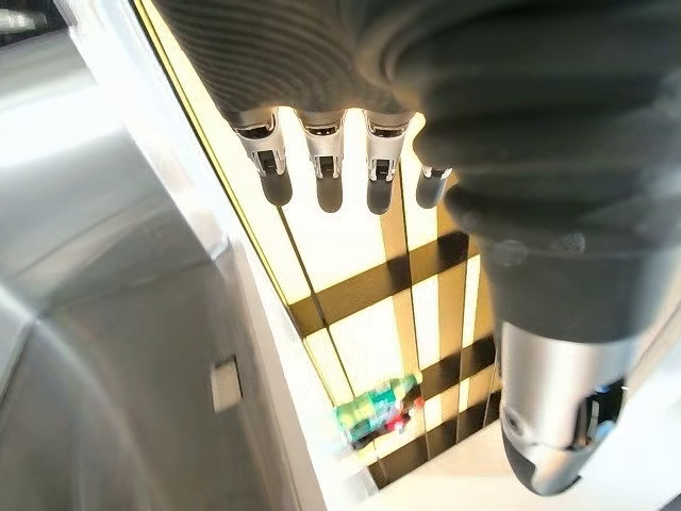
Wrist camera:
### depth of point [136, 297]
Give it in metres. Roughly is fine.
Roughly 0.41 metres

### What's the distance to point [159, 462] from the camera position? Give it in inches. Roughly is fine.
Roughly 10 inches

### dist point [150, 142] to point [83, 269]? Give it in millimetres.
Roughly 179 millimetres

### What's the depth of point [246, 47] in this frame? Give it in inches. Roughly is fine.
Roughly 3 inches

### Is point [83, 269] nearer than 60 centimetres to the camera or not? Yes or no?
Yes

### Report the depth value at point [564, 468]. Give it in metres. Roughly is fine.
Roughly 0.09 metres

